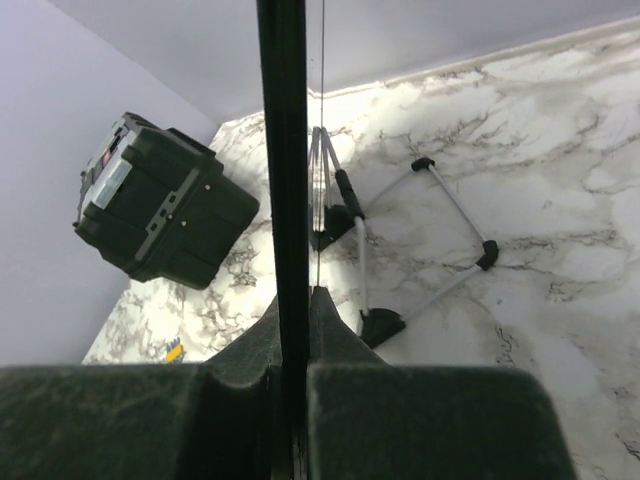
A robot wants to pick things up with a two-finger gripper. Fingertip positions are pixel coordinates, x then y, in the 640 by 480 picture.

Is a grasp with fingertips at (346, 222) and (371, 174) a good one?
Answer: Yes

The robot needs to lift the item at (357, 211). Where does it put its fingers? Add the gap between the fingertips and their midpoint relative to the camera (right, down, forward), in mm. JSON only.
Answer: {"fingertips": [[338, 203], [378, 200]], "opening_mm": 53, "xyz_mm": [32, -37, 369]}

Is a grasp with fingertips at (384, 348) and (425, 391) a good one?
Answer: No

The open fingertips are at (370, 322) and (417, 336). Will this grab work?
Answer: Yes

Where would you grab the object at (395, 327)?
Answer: [[364, 346], [417, 306]]

